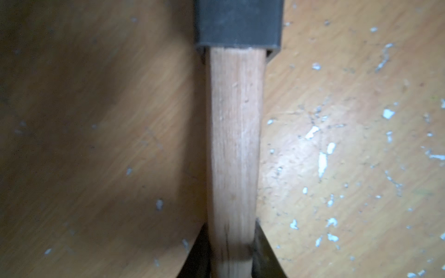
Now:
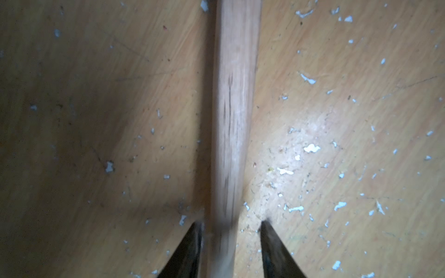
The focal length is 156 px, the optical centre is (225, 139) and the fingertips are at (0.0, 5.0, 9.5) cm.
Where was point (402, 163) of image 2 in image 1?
out of view
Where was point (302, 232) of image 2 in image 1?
[430, 186]
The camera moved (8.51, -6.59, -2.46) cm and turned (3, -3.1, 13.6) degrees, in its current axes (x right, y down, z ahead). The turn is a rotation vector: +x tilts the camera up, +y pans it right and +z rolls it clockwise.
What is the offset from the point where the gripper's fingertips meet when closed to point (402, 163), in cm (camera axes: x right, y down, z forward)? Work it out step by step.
In image 1: out of view, so can't triangulate
Estimated depth ≈ 11.9 cm
Right of the camera = (x - centre x) * depth / focal length = (402 - 225) * 11.9 / 156 = 13.5 cm
Down from the camera = (y - centre y) * depth / focal length = (163 - 139) * 11.9 / 156 = 1.8 cm
Offset = (right, down, depth) - fingertips = (13.5, 1.8, 11.9) - (0.0, 5.0, 9.5) = (13.5, -3.2, 2.4) cm
Is that point where the fingertips would close? no
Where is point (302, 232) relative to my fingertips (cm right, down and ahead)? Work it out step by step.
In image 1: (430, 186)
Lens distortion: small
Without the rotation = (430, 186) rotated by (-3, 3.1, -13.6) degrees = (464, 144)
Shift in x = 464 - 302 = 162 px
Pixels from centre = 464 - 225 = 239 px
Depth = (focal length * move right - pixels from centre * move ahead) / shift = (156 * 8.51 - 239 * (-2.46)) / 162 = (1327.56 - (-587.94)) / 162 = 1915.5 / 162 = 11.8 cm
Right of the camera ≈ 5.9 cm
Down from the camera ≈ 6.5 cm
Offset = (right, down, depth) - fingertips = (5.9, 6.5, 11.8) - (0.0, 5.0, 9.5) = (5.9, 1.5, 2.3) cm
Is that point where the fingertips would close? no
